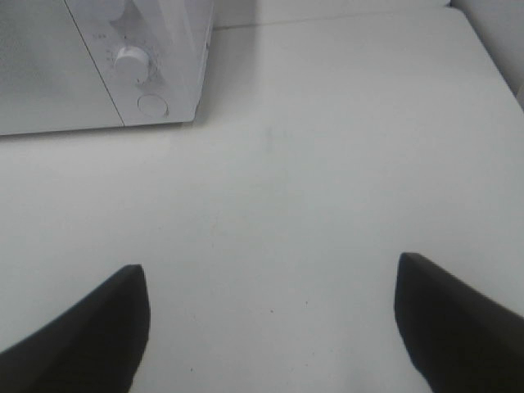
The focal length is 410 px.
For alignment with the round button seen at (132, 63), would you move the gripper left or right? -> Left
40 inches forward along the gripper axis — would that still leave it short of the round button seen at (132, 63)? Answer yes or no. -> No
